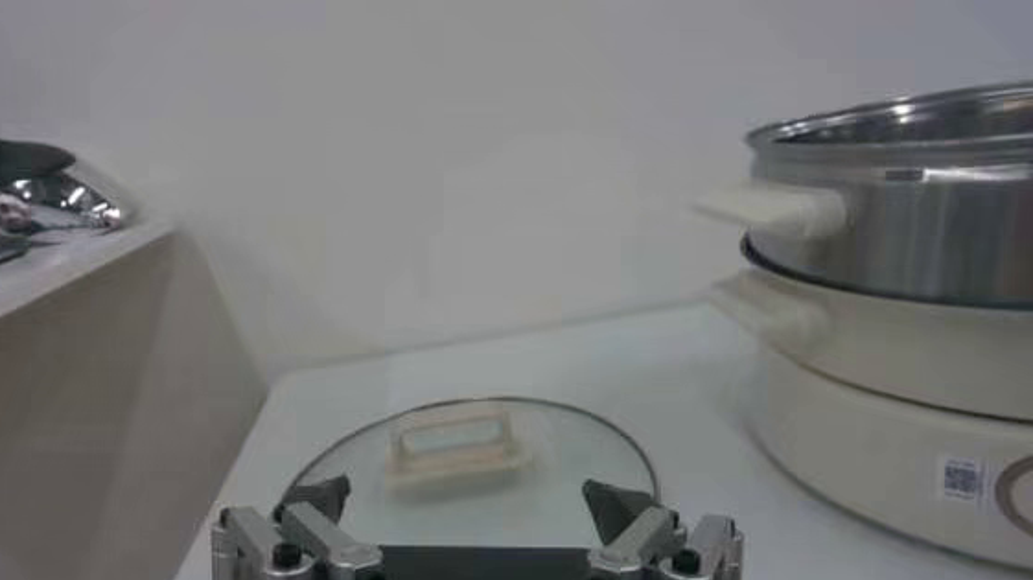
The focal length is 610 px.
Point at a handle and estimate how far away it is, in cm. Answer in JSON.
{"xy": [794, 212], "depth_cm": 31.2}
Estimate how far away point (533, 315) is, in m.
0.725
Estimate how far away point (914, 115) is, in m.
0.447
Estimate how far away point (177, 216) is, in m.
0.678
